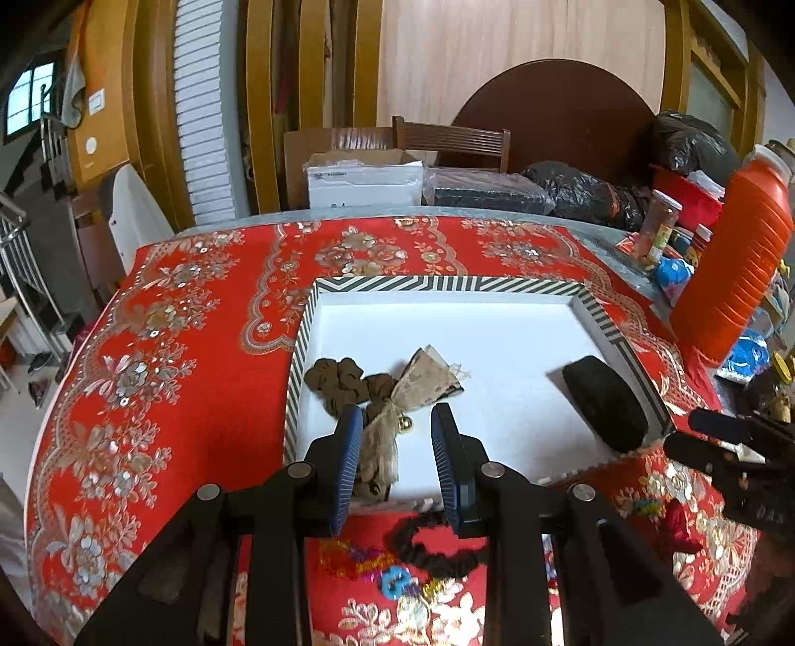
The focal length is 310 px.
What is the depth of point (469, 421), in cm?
23.6
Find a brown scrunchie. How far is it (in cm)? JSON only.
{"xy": [341, 384], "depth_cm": 23.1}
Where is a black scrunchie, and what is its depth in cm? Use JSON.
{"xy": [456, 566], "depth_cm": 14.5}
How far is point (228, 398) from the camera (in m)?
0.239
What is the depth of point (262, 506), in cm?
6.1
